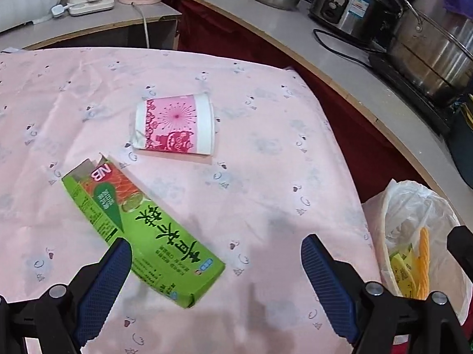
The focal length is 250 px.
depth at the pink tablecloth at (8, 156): 23 centimetres
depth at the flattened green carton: 20 centimetres
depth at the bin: 35 centimetres
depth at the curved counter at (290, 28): 56 centimetres
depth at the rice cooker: 54 centimetres
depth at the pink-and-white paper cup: 25 centimetres
